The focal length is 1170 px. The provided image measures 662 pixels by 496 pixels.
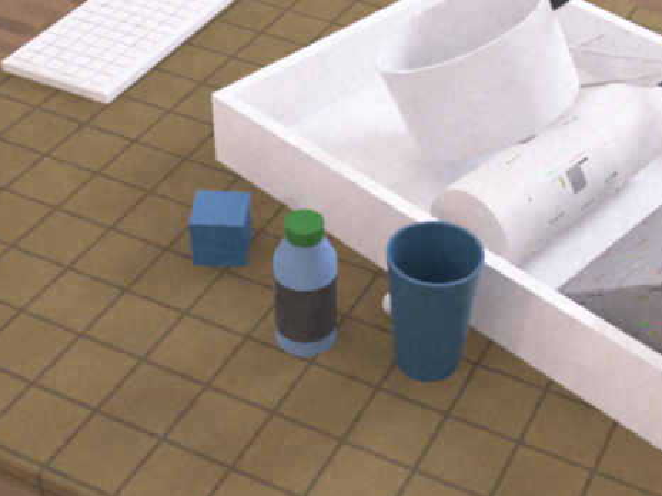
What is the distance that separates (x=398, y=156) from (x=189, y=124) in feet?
0.702

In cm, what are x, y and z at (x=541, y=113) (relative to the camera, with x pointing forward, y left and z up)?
(102.1, -18.5, 11.9)

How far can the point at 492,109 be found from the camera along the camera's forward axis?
1009 millimetres

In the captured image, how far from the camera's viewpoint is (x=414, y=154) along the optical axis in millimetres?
1143

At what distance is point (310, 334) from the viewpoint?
92.8 cm

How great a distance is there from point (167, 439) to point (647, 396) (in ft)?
1.164

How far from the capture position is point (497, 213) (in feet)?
3.109

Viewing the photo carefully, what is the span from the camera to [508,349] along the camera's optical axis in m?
0.947

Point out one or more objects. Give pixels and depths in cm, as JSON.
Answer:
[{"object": "cup", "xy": [431, 307], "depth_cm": 85.6}, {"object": "cube", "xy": [220, 228], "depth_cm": 99.8}, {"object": "bottle", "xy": [306, 285], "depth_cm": 89.3}, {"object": "pot", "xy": [511, 67], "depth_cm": 99.6}]

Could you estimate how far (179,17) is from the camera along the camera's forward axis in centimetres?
130.9

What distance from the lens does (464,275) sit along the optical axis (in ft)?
2.964

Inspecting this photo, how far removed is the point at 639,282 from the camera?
2.806 ft

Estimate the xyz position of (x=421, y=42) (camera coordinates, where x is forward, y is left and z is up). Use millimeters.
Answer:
(1138, -88, 201)
